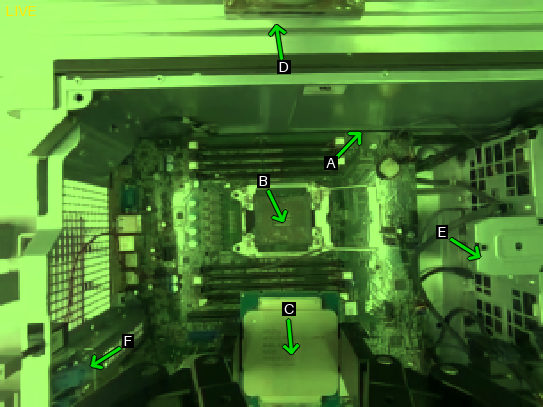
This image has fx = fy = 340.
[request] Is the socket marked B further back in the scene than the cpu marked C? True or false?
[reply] True
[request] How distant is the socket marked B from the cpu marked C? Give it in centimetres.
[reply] 21
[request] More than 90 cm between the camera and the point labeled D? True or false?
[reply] False
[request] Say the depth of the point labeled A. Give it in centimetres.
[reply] 36
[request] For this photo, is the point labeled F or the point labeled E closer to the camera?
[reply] point labeled F
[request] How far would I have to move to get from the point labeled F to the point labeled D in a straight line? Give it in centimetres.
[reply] 37
